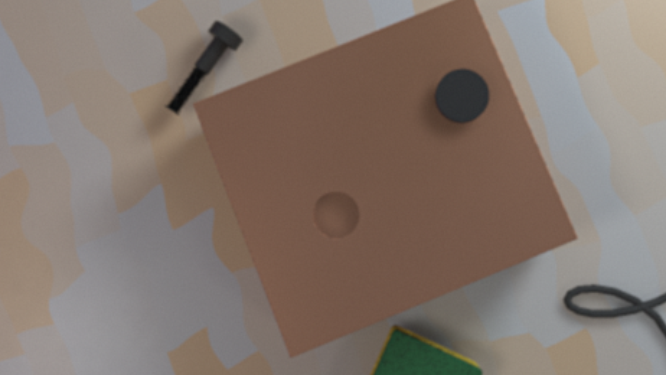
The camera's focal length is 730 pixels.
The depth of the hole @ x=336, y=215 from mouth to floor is 0.6 cm.
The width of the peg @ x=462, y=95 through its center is 3.1 cm.
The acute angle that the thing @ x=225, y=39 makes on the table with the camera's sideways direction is 55 deg.
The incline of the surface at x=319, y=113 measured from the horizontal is 0 deg.
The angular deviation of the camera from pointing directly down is 3 deg.
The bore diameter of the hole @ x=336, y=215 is 2.7 cm.
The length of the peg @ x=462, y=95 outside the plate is 0.7 cm.
